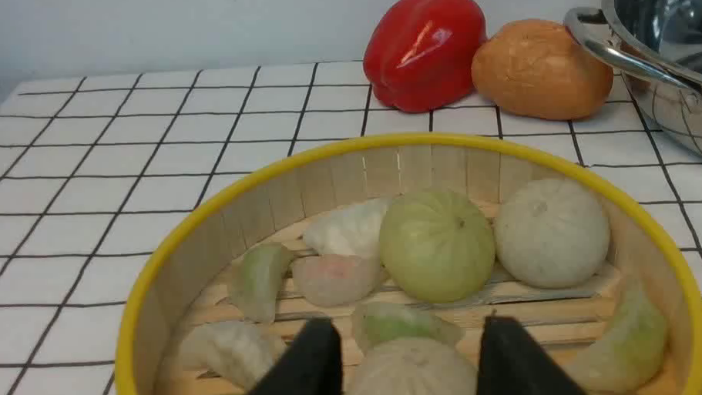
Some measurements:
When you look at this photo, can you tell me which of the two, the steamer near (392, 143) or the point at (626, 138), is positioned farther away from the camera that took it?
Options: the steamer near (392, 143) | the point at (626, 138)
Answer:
the point at (626, 138)
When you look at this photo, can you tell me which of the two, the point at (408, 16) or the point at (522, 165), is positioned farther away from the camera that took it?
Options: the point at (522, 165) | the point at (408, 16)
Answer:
the point at (408, 16)
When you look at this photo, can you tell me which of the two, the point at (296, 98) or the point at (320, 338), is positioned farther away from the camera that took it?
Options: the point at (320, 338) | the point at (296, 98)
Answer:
the point at (296, 98)
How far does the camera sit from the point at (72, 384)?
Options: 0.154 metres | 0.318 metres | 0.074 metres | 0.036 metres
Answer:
0.318 metres
